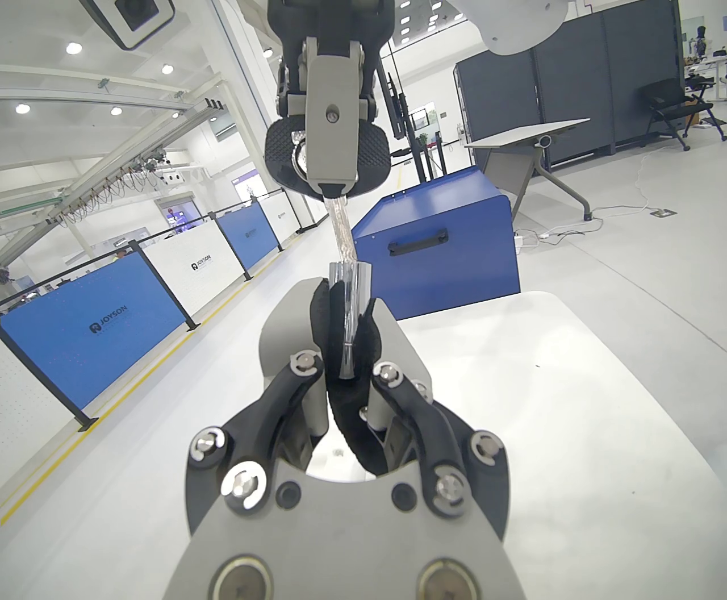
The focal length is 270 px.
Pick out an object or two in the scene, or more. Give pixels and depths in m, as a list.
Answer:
- silver metal tube (352,276): 0.116 m
- silver key (342,230): 0.127 m

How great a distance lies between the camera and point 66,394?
2.087 m

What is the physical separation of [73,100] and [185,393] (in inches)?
171.57

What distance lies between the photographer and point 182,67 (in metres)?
4.194

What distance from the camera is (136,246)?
2762mm

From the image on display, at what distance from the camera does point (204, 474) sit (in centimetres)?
6.3

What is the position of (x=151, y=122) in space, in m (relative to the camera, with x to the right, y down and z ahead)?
(-3.383, -3.092, 4.403)

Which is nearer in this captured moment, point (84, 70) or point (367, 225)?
point (367, 225)

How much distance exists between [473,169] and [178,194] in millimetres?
5965

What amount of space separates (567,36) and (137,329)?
16.974 feet

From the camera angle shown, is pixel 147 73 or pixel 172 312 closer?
pixel 172 312

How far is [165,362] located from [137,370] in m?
0.321

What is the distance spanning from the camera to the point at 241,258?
421.5 cm

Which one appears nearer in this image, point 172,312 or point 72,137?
point 172,312

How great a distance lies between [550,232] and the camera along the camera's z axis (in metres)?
2.079

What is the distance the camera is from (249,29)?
3.775 meters

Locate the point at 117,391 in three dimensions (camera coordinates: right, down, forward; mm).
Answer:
(-2164, 831, 2436)

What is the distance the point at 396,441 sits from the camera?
8.2 cm
